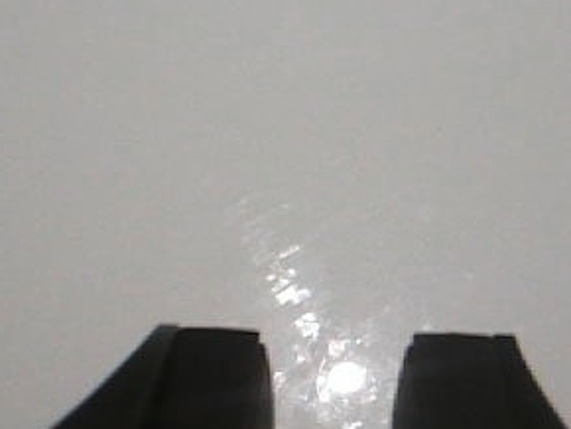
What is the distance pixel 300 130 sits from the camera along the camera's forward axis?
1.666ft

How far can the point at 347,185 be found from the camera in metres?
0.478

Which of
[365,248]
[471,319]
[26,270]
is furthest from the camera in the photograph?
[26,270]

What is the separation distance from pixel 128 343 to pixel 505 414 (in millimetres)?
363

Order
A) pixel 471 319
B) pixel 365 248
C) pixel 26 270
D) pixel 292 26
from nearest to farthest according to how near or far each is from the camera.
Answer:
1. pixel 471 319
2. pixel 365 248
3. pixel 26 270
4. pixel 292 26

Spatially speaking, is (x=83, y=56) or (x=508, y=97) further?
(x=83, y=56)

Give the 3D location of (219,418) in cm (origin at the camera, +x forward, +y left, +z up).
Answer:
(10.1, 0.7, -2.1)

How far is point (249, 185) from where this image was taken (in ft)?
1.612

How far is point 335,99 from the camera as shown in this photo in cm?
51.7

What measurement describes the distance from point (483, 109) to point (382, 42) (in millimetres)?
79

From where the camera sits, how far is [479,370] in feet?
0.357

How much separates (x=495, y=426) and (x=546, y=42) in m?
0.446

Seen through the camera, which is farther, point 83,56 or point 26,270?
point 83,56

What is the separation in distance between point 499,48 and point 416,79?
0.160ft

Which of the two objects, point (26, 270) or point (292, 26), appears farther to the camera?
point (292, 26)

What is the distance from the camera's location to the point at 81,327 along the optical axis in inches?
18.07

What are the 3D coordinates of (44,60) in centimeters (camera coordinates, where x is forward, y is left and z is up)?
(58.7, 14.5, 9.3)

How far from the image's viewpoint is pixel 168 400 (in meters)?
0.105

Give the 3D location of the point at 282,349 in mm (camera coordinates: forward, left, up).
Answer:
(429, 1, -59)

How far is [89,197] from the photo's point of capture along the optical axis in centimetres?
50.9

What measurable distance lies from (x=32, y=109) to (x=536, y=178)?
0.945ft

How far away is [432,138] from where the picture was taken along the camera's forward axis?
48.6cm

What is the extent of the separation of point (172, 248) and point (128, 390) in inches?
14.84
